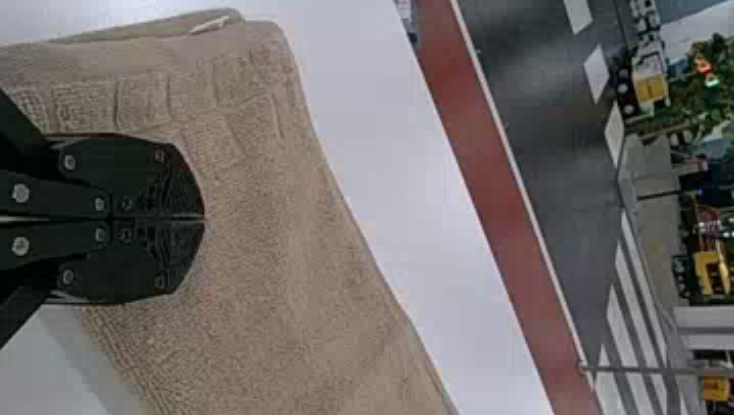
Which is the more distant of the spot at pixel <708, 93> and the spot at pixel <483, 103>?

The spot at pixel <708, 93>.

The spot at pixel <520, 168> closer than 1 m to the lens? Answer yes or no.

No.

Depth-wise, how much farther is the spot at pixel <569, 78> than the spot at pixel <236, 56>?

4.73 m.

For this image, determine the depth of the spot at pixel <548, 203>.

3.44 m.

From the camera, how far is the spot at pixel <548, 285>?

3.05 m.

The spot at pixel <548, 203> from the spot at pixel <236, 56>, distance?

3.51 m.

